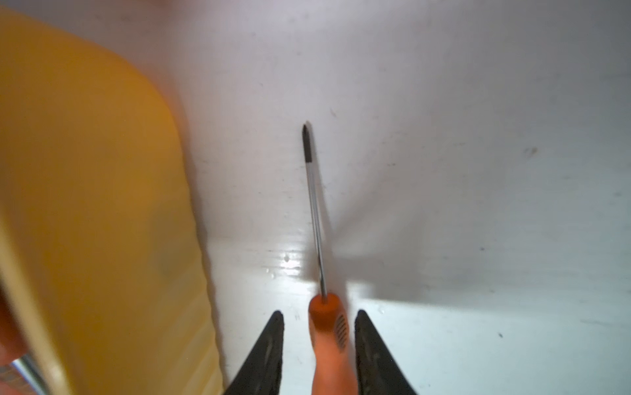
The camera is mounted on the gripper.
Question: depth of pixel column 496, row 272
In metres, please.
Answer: 0.090 m

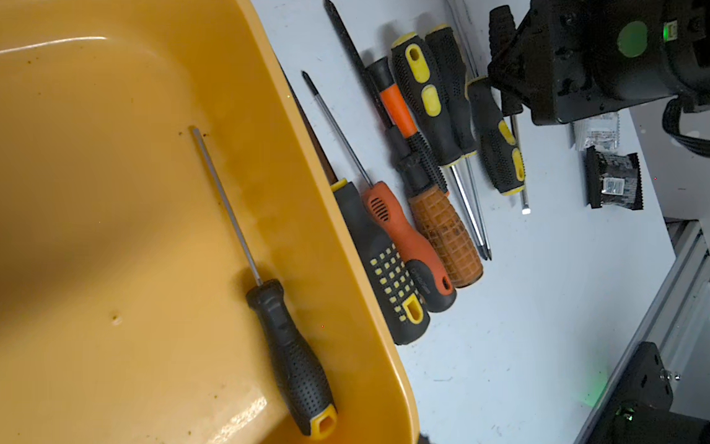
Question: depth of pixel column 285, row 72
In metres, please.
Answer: 0.230 m

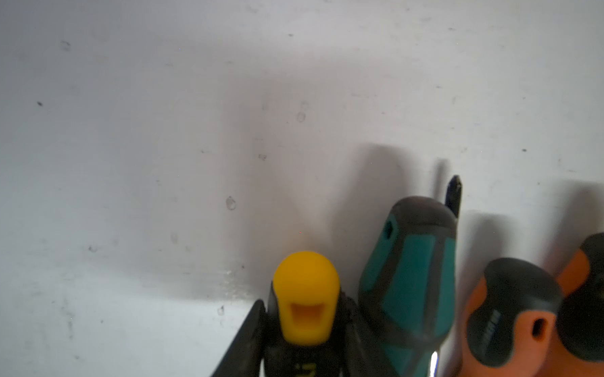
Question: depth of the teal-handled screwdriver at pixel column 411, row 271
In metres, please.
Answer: 0.075 m

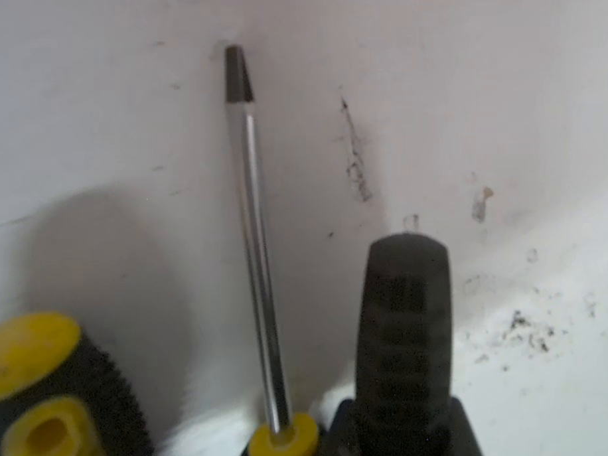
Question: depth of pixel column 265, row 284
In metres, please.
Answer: 0.095 m

